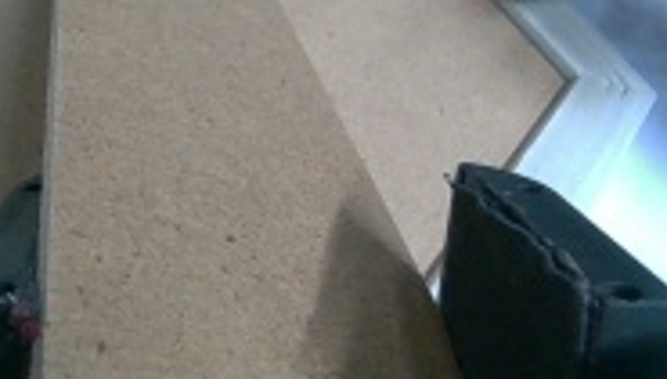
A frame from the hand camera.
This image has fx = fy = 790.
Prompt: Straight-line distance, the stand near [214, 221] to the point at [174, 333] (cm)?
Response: 2.0 cm.

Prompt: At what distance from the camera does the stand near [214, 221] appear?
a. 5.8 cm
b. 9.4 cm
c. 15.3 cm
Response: b

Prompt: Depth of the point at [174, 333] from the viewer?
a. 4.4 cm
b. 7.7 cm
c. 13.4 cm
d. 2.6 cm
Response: b

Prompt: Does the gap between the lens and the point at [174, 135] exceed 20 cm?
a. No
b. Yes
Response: a

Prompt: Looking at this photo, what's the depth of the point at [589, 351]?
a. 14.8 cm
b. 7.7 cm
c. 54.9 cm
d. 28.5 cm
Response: b

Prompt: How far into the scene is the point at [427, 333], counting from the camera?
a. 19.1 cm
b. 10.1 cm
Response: b

